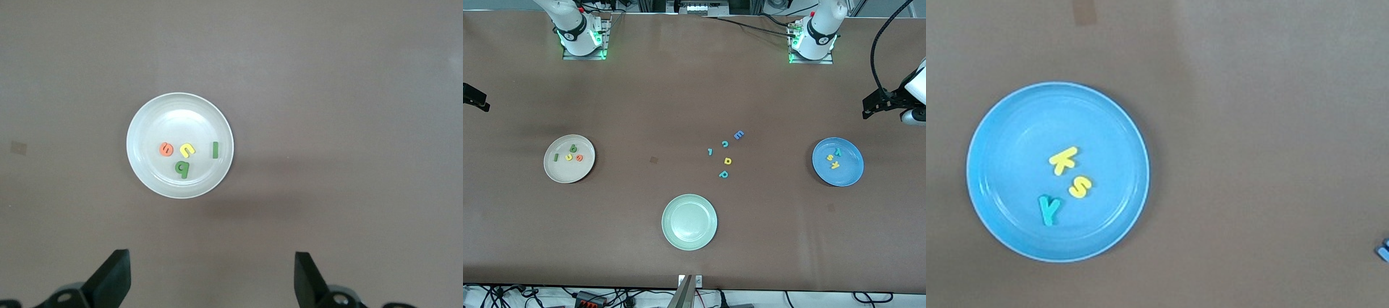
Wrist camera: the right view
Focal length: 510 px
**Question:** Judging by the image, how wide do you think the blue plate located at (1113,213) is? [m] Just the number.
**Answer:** 0.198

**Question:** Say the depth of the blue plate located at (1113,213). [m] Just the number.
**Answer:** 0.573

